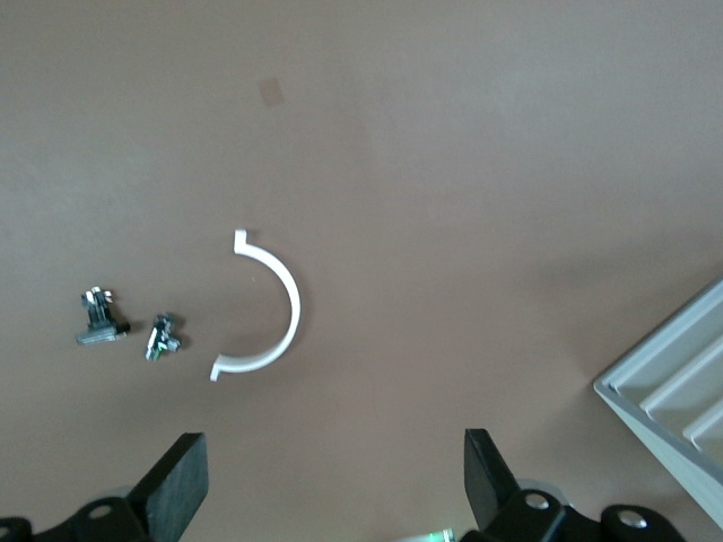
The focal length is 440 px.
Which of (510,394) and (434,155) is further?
(510,394)

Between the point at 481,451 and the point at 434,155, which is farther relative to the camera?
the point at 434,155

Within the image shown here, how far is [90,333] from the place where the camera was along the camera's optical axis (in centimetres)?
55.0

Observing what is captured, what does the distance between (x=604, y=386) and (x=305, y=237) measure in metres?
0.44

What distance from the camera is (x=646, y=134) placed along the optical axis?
53.4 cm

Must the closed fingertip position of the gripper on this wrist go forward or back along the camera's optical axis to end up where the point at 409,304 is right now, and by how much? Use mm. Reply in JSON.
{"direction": "forward", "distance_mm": 403}

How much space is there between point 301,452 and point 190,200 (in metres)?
0.37

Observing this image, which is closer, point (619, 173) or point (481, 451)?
point (481, 451)

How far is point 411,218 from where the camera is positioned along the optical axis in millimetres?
545

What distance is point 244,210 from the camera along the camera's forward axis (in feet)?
1.76

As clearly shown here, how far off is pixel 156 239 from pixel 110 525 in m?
0.50

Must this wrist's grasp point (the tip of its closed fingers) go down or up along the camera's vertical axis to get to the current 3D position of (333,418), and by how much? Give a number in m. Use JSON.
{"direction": "down", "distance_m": 0.132}

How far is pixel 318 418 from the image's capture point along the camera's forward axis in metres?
0.59

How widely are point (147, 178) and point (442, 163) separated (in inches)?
14.07

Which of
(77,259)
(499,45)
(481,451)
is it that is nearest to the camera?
(481,451)

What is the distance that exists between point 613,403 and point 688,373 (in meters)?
0.09

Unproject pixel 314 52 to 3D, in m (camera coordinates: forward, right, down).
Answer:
(0.503, -0.058, -0.259)

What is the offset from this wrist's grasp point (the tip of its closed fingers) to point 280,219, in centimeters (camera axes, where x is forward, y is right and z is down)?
(37.6, -9.3, -13.2)

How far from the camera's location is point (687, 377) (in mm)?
497

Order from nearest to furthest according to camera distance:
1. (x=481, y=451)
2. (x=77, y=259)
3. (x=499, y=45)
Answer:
1. (x=481, y=451)
2. (x=499, y=45)
3. (x=77, y=259)

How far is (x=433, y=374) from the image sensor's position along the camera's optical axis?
0.59 meters

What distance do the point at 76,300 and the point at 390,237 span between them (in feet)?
1.33

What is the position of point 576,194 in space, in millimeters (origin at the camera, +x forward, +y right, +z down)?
(546, 265, -102)

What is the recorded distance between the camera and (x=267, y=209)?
1.763 ft

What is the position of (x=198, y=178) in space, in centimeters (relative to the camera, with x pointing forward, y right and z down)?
(52.7, -20.1, -11.7)

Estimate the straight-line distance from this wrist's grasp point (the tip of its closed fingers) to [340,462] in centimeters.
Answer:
48.8

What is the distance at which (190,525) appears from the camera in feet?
2.03
